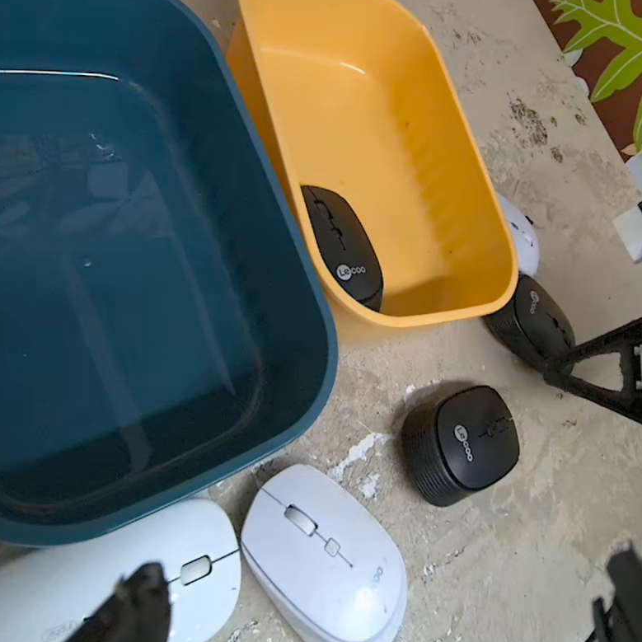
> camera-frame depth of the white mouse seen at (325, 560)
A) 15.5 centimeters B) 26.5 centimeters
B) 26.5 centimeters
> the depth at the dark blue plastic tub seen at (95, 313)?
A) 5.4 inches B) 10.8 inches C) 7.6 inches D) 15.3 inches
B) 10.8 inches
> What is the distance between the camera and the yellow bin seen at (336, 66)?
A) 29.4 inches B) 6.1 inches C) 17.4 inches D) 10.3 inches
C) 17.4 inches
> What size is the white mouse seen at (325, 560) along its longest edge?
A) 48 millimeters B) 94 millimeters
B) 94 millimeters
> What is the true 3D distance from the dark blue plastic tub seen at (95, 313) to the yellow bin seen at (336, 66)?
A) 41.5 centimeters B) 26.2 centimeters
B) 26.2 centimeters
